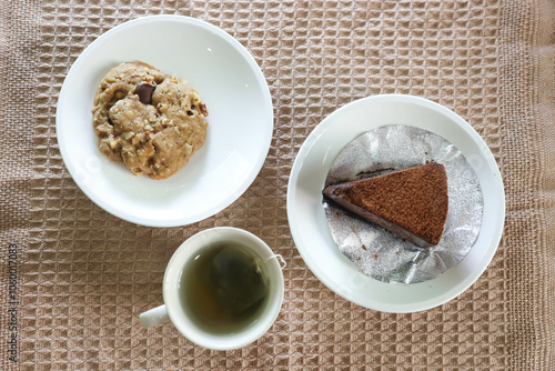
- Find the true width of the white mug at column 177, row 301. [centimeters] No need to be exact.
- 8 centimeters.
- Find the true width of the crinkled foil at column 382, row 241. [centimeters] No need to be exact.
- 12 centimeters.
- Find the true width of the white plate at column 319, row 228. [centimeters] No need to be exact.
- 16 centimeters.
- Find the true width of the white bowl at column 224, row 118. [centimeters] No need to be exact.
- 16 centimeters.
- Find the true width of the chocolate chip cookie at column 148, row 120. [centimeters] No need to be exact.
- 8 centimeters.
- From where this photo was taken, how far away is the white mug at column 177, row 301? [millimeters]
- 521 millimeters.
